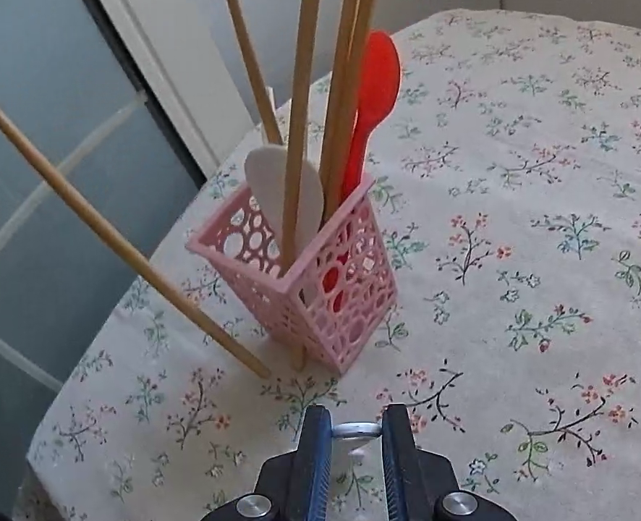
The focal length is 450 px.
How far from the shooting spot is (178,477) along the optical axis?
261 millimetres

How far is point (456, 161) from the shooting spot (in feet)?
1.202

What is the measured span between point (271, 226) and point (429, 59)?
36.4cm

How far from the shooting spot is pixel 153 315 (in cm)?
36.5

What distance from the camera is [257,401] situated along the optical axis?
0.280 metres

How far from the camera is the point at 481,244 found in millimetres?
298

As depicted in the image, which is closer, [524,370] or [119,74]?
[524,370]

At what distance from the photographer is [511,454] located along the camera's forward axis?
205 millimetres

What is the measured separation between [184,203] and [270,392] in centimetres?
25.7

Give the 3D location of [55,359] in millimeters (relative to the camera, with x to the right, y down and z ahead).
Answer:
(-269, 92, 381)

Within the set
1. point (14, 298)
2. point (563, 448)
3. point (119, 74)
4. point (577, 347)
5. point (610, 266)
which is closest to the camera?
point (563, 448)

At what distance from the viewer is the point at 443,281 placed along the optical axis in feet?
0.950

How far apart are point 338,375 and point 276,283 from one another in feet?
0.336

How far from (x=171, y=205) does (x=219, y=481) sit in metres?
0.293

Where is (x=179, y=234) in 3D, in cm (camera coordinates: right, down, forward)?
(-13.5, -2.6, 41.1)

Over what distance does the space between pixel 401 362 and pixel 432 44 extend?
440mm

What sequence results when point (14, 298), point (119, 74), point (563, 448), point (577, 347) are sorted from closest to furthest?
point (563, 448) < point (577, 347) < point (14, 298) < point (119, 74)

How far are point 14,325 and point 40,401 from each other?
0.088 meters

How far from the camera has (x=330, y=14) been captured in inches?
25.06

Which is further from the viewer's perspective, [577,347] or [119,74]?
[119,74]

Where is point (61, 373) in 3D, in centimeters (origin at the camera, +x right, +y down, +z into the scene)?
(-26.7, 10.7, 38.9)

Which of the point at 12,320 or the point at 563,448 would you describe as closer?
the point at 563,448

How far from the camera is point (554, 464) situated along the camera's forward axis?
0.193 m
